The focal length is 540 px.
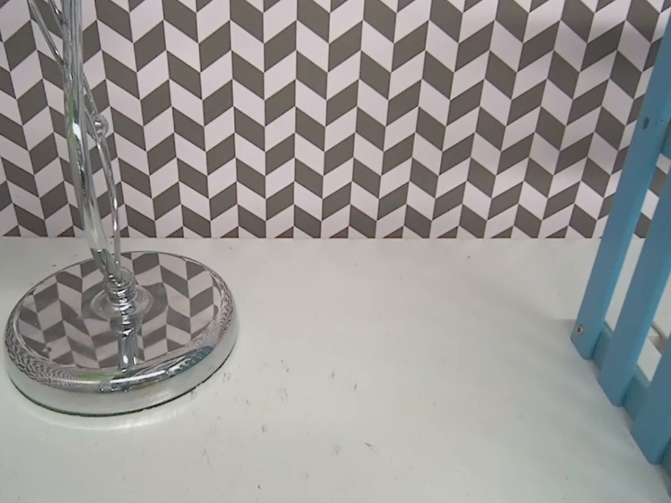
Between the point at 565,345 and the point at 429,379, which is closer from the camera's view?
the point at 429,379

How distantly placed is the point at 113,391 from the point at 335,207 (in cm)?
25.1

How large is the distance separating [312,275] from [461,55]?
0.196 metres

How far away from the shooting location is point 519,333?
1.270 feet

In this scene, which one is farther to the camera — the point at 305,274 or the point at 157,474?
the point at 305,274

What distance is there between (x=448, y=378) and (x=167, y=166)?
0.890ft

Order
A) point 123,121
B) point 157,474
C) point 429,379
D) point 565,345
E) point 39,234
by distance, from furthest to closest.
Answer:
point 39,234, point 123,121, point 565,345, point 429,379, point 157,474

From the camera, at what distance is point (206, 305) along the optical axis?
0.348 m

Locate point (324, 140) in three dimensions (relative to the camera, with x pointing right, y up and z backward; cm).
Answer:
(-1.1, 8.5, -45.1)

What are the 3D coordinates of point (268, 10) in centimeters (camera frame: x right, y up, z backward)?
(-5.1, 16.7, -40.4)

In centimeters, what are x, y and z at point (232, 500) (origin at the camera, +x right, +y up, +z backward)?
(-5.1, -11.4, -25.5)

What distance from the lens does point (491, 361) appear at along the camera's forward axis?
360mm

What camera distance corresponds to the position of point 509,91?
457 mm

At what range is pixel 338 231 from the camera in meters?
0.487

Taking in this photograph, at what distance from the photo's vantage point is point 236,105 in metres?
0.429

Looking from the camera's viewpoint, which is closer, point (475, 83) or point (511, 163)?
point (475, 83)

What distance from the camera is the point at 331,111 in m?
0.442

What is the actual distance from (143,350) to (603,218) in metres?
0.409

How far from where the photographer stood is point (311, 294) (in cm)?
40.9

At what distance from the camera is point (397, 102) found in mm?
446

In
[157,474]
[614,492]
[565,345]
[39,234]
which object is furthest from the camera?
[39,234]

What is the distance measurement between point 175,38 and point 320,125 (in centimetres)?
13.0

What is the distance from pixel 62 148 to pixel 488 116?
13.99 inches
